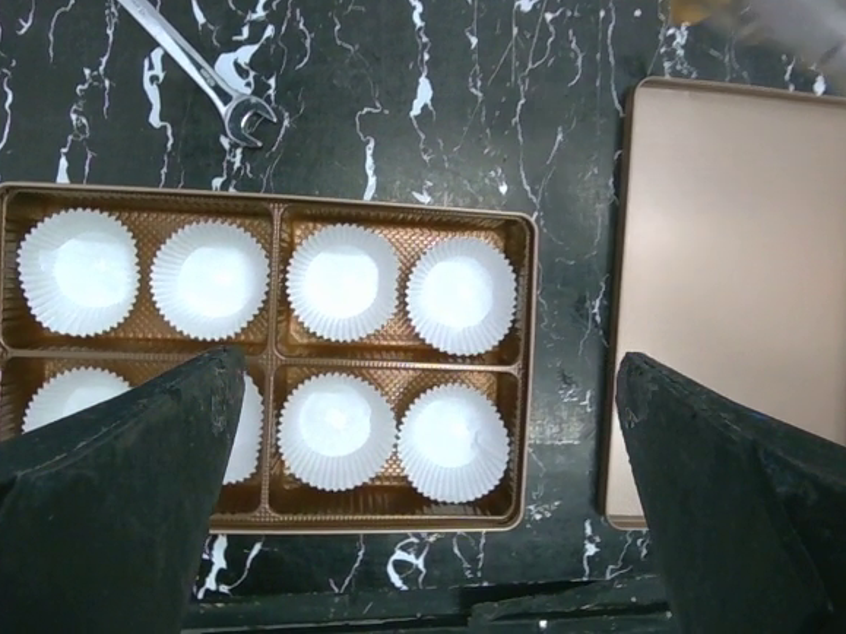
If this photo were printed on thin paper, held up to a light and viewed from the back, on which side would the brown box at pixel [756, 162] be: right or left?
left

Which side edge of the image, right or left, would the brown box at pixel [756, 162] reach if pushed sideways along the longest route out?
left

